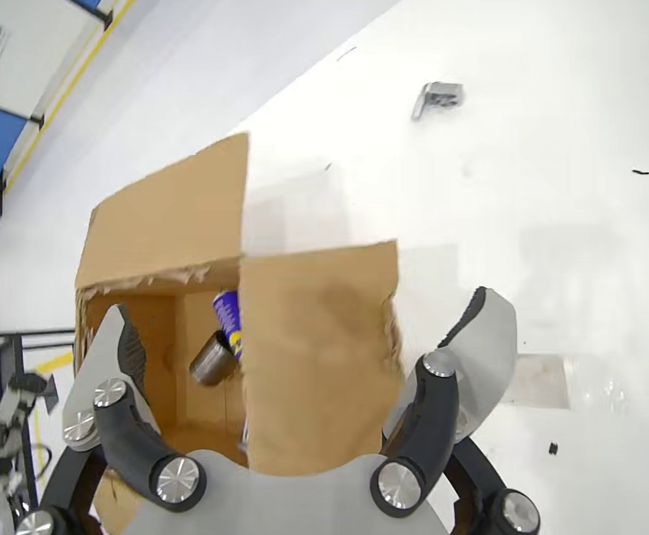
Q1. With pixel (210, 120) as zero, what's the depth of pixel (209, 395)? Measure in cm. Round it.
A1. -109 centimeters

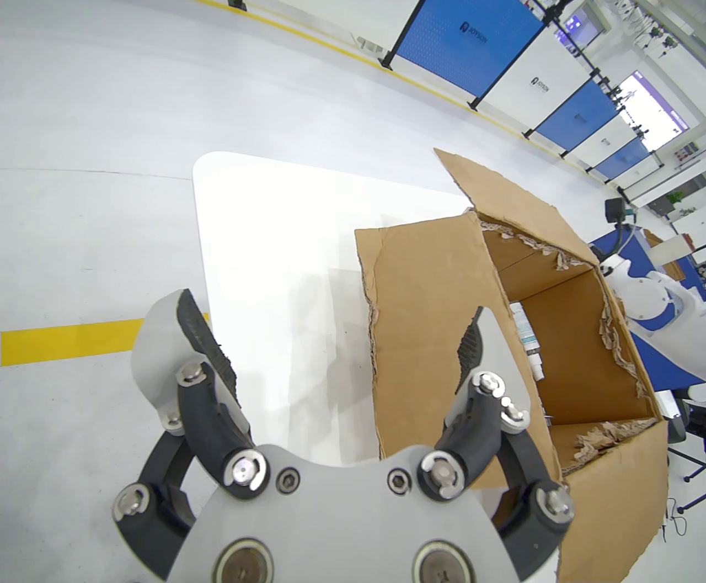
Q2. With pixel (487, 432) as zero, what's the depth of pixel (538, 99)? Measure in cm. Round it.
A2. 331 centimeters

